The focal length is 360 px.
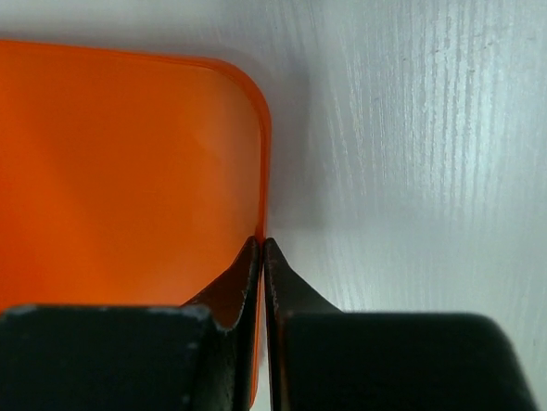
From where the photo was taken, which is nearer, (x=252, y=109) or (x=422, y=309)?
(x=252, y=109)

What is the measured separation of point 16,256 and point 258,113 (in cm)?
15.7

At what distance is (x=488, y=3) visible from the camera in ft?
0.352

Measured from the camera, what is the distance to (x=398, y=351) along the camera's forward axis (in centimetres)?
3.2

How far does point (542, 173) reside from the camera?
0.417 ft

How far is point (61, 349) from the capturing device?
0.032 metres

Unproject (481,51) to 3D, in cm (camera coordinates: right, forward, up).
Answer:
(6.5, 11.3, 4.8)

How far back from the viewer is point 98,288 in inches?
7.55

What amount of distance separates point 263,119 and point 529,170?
0.314 feet

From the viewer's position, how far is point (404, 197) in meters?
0.140

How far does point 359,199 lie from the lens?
14.4 cm

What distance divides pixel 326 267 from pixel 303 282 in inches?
2.60

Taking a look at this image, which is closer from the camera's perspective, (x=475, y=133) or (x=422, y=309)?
(x=475, y=133)

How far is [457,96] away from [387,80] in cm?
2.4

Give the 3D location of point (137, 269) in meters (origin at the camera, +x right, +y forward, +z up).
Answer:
(-0.068, 0.180, -0.032)

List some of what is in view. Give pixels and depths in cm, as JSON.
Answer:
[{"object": "flat orange lid", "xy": [108, 167], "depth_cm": 15.4}]

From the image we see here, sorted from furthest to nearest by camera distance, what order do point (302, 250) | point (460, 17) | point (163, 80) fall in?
1. point (302, 250)
2. point (163, 80)
3. point (460, 17)

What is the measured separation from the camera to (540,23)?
107 millimetres
